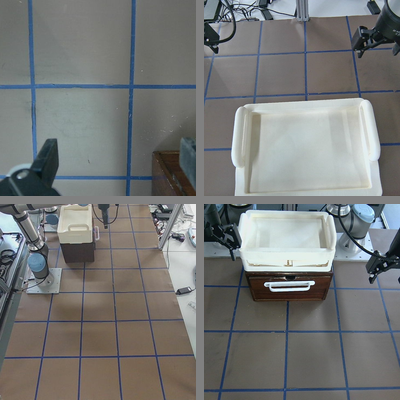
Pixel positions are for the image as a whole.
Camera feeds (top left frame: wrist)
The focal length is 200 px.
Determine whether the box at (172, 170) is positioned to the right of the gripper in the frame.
yes
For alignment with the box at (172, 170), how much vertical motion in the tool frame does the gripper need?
down by 18.2 centimetres
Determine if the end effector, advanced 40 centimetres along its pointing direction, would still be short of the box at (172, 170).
no
